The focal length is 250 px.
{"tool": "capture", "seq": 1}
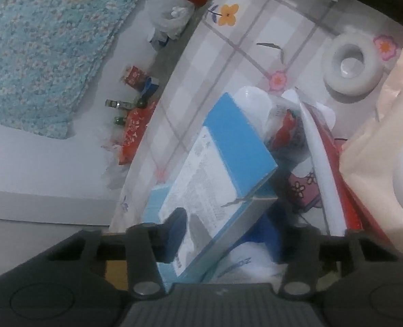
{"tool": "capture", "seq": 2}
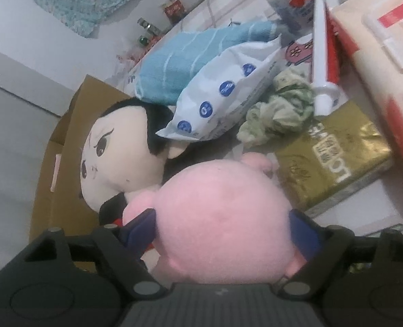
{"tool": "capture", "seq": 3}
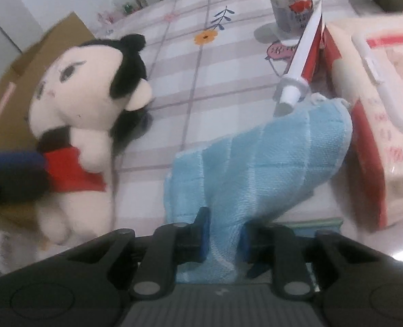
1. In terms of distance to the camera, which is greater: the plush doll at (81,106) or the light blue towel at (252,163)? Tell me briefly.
The plush doll, I'd say.
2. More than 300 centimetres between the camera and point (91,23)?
no
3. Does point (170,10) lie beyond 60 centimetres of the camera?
no
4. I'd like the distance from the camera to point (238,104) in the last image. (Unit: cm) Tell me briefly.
About 24 centimetres from the camera.
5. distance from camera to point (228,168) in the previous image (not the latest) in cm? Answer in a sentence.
Point (228,168) in the previous image (not the latest) sits about 14 centimetres away.
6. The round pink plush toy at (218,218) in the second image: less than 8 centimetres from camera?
no
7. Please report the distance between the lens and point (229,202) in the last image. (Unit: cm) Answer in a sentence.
I'd say 12 centimetres.
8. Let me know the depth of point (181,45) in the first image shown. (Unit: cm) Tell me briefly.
Looks like 127 centimetres.
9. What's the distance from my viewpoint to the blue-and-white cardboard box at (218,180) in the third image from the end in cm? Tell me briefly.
Close to 15 centimetres.
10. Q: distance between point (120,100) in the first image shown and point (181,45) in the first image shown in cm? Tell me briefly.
Somewhere around 64 centimetres.
